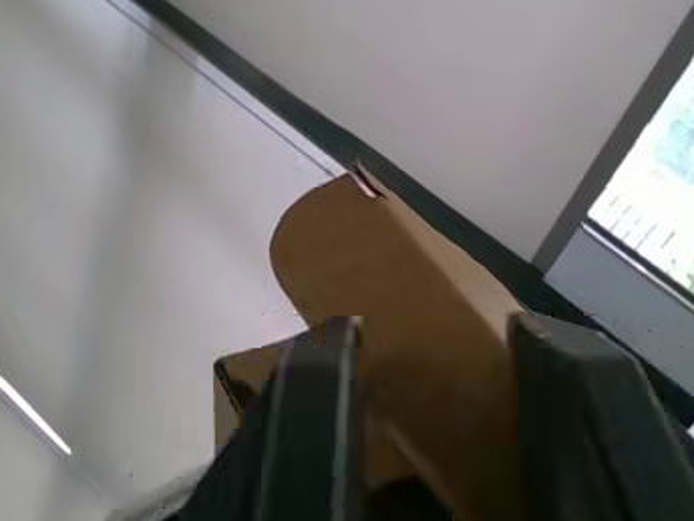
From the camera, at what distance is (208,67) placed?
3.241ft

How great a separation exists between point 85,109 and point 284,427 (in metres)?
1.14

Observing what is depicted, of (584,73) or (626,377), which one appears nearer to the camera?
(626,377)

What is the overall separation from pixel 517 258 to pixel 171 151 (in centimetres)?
49.0

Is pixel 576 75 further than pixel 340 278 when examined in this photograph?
Yes

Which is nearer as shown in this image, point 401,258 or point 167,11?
point 401,258

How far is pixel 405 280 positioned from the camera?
0.11 metres

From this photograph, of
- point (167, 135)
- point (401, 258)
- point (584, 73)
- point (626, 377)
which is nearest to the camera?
point (626, 377)

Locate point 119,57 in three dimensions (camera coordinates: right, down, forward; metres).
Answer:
(-0.300, -0.267, 1.059)

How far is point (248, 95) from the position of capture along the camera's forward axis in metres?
0.97

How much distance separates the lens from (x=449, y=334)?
4.09 inches

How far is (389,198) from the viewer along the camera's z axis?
125 mm

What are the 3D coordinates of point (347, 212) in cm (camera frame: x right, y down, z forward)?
(0.0, -0.7, 12.2)

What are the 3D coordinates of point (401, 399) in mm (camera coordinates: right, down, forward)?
(7, 18, 101)

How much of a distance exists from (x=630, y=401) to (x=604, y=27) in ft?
2.30

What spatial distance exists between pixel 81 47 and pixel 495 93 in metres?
0.60

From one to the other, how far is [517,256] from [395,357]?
788 mm

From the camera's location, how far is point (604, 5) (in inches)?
27.32

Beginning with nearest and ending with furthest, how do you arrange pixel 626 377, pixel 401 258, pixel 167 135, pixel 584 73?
pixel 626 377
pixel 401 258
pixel 584 73
pixel 167 135

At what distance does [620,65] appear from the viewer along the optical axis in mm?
716

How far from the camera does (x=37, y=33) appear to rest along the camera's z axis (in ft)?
3.68

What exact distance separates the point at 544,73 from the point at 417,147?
0.579 feet

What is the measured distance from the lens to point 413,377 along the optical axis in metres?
0.10
